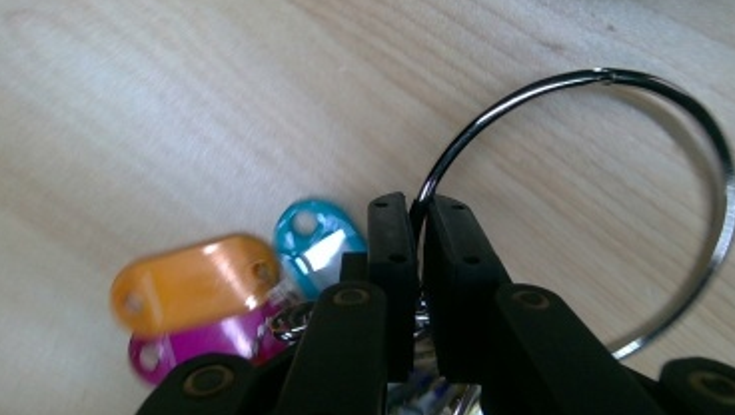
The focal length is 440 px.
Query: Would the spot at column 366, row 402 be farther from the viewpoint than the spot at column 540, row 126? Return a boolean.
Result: False
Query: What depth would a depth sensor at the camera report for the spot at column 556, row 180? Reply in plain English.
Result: Approximately 0.113 meters.
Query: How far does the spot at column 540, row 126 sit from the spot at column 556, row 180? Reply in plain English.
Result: My estimate is 0.015 meters.
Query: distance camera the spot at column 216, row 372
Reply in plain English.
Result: That's 0.059 meters.
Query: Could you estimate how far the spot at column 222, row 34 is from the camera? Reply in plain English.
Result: The camera is 0.106 meters from the spot at column 222, row 34.
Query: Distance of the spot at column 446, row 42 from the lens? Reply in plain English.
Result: About 0.105 meters from the camera.
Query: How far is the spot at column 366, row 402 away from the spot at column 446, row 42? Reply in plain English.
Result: Straight line: 0.086 meters.
